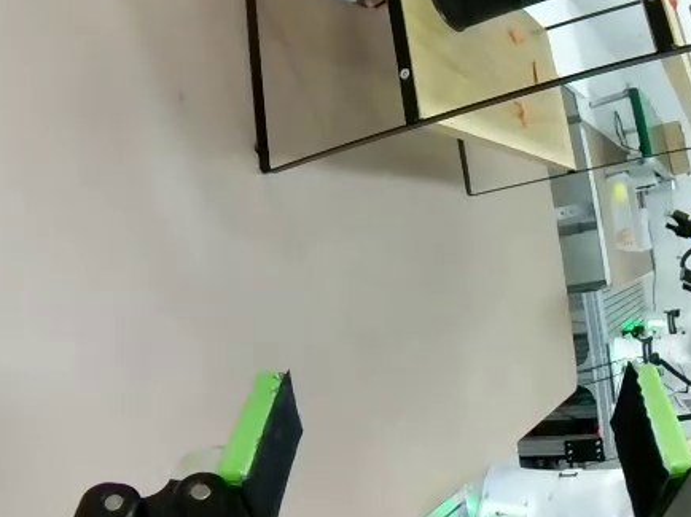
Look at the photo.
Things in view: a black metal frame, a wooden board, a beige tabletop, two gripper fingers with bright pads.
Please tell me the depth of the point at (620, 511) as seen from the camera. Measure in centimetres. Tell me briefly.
Roughly 83.4 centimeters from the viewpoint.
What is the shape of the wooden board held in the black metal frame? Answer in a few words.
flat, with straight edges
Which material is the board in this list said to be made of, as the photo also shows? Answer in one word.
Wood
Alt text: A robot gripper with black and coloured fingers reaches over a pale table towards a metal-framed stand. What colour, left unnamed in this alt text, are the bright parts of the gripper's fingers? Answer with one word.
Green
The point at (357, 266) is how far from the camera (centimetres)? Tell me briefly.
Depth: 57.9 centimeters.
